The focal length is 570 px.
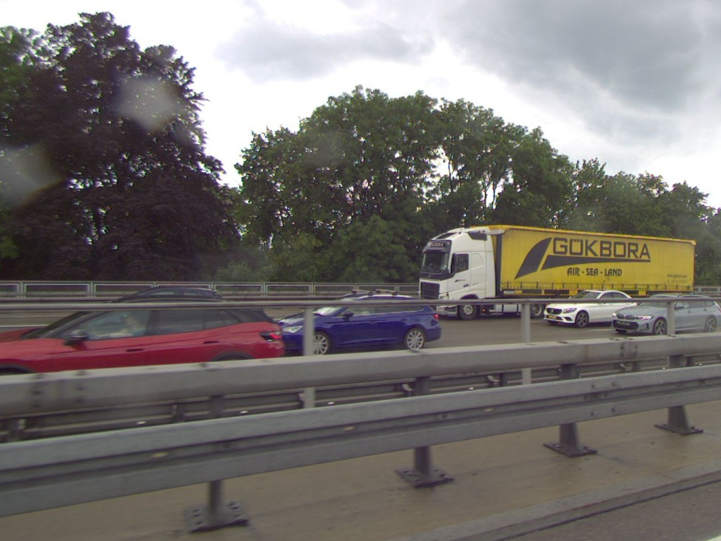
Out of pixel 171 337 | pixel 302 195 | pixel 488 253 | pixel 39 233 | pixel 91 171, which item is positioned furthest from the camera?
pixel 302 195

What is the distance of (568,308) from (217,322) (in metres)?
16.4

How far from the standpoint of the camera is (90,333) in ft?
27.4

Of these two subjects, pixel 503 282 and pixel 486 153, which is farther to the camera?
pixel 486 153

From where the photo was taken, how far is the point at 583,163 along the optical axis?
2493 inches

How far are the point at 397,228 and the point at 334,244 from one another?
4.55 meters

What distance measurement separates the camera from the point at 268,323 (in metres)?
9.26

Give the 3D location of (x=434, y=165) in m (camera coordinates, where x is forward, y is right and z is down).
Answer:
(44.61, 5.90, -7.96)

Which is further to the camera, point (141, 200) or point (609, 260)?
point (141, 200)

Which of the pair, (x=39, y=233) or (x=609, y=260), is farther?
(x=39, y=233)

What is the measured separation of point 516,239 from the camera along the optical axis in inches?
1000

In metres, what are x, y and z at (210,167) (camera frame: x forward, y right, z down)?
(37.53, -9.31, -6.20)

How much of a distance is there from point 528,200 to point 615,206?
1126 cm

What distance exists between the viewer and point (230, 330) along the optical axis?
9019 millimetres

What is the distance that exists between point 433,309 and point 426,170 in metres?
30.3

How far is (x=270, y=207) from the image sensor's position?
55.7m

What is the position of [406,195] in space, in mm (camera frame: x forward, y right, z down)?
(40745, 3366, -5163)

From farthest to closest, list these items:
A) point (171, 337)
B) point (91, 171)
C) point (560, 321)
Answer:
point (91, 171)
point (560, 321)
point (171, 337)

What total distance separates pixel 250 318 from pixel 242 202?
56.5m

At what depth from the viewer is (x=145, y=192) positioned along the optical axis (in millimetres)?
34167

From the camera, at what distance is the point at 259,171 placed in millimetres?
54155

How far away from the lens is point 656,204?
167 feet

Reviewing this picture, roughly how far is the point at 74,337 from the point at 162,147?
30327mm
